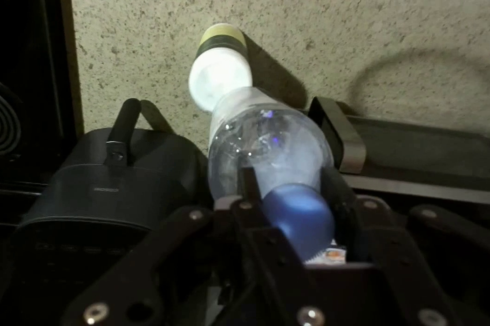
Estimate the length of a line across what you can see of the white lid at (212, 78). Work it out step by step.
Real size ≈ 8.3 cm
Edge pixels: (190, 92), (244, 58)
Size in the image = √((244 - 190)² + (92 - 58)²) = 64 px
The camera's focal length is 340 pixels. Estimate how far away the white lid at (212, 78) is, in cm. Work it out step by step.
Depth = focal length × real size / size in the image = 340 × 8.3 / 64 = 44.1 cm
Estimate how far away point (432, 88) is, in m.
0.67
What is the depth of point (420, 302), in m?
0.07
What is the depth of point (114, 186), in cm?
52.8
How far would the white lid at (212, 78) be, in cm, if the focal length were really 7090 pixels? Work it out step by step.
Depth = focal length × real size / size in the image = 7090 × 8.3 / 64 = 919.5 cm
